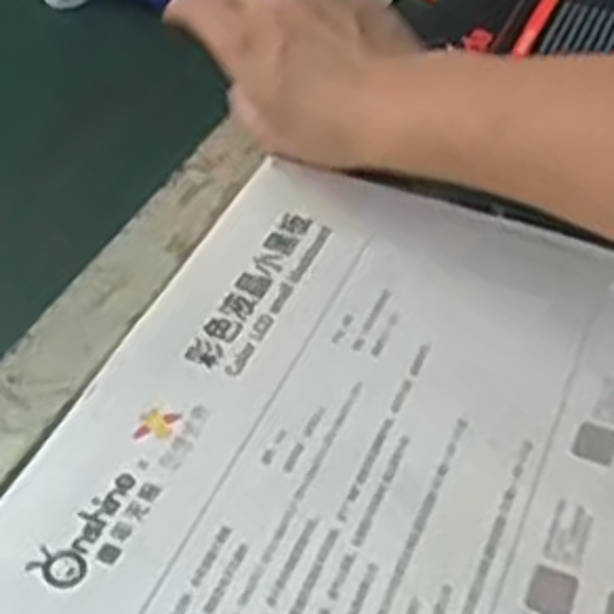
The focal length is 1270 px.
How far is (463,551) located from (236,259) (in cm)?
17.5

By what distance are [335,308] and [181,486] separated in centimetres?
11.8

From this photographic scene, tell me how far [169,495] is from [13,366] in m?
0.092

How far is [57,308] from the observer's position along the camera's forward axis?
532mm

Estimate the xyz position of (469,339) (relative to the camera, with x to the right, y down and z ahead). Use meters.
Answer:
(0.066, 0.013, 0.530)

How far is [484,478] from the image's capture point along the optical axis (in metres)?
0.475

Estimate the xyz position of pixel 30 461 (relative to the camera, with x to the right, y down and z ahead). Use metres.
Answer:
(-0.100, 0.056, 0.463)

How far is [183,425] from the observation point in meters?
0.485

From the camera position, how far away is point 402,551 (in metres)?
0.448

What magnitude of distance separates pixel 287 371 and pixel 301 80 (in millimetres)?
136

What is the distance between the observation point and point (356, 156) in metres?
0.562

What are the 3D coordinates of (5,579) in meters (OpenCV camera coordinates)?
(-0.100, 0.089, 0.426)

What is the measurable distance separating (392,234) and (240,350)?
0.103 metres

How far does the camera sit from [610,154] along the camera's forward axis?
468 millimetres

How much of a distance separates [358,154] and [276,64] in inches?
2.25

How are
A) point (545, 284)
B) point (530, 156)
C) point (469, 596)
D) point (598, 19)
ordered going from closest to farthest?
point (469, 596), point (530, 156), point (545, 284), point (598, 19)

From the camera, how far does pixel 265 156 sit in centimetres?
62.4

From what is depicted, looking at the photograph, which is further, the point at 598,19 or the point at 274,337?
the point at 598,19

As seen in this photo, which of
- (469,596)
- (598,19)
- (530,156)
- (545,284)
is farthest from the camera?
(598,19)

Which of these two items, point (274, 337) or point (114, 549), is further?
point (274, 337)

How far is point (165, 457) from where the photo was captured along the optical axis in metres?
0.472

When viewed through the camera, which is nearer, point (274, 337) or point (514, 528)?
point (514, 528)

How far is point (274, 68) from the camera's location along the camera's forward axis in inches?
22.46
